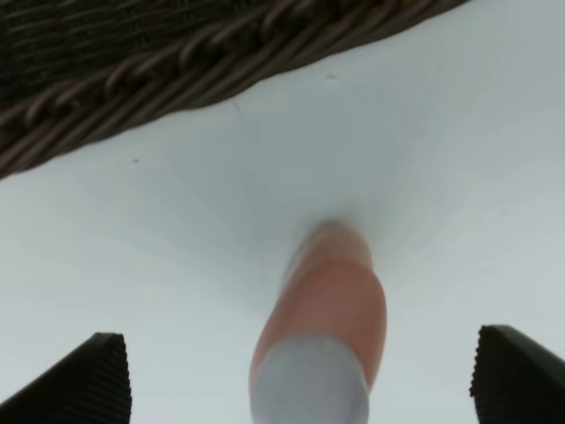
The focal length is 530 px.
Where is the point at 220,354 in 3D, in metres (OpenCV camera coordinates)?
(-0.029, 0.060, 0.231)

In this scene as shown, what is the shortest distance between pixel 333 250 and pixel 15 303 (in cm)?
14.4

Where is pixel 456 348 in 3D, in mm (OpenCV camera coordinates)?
(70, 55, 221)

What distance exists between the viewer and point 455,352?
0.727 feet

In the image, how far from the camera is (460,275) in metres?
0.219

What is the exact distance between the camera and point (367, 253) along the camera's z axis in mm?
218

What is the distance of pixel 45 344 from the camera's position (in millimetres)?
237

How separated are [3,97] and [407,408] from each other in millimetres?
209

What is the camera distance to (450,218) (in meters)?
0.217

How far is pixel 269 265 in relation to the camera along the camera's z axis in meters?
0.226

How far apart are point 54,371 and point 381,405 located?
159 mm

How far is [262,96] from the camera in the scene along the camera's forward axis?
22.0cm

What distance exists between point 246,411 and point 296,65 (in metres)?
0.147

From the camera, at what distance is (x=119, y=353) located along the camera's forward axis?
117 mm

